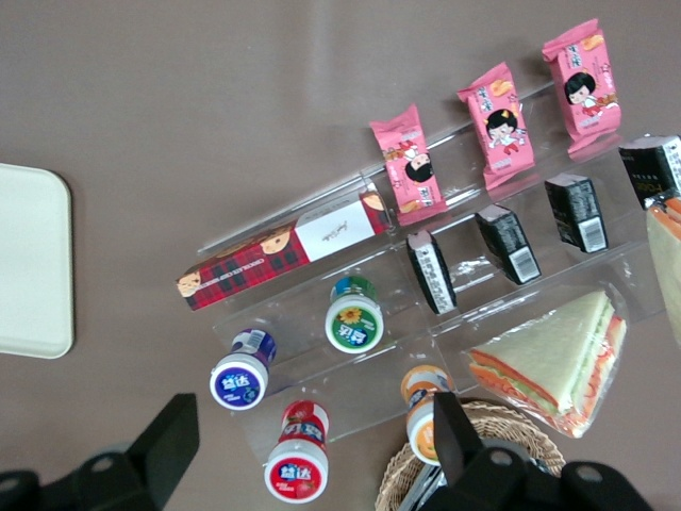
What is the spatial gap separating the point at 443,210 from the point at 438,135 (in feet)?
0.33

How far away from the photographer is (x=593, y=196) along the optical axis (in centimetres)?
37.7

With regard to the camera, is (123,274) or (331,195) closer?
(331,195)

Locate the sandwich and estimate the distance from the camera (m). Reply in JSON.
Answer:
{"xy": [553, 363], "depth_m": 0.334}

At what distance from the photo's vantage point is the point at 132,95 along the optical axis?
0.50m

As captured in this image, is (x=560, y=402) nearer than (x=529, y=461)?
No

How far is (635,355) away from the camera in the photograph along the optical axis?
563 mm

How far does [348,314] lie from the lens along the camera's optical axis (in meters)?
0.38

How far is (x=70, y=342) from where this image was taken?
1.882 feet

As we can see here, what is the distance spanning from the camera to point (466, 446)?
105 millimetres

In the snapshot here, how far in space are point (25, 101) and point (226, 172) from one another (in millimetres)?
260

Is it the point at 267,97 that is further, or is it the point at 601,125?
the point at 267,97

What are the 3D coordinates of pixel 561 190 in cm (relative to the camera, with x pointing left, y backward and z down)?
(-20.6, -38.9, -6.3)

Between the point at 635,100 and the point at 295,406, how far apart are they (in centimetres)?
53.2

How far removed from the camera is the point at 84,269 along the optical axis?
21.75 inches

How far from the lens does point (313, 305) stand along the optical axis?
20.87 inches

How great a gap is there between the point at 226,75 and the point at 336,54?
0.14 meters

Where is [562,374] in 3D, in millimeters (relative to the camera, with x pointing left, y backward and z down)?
(-173, -323, 94)
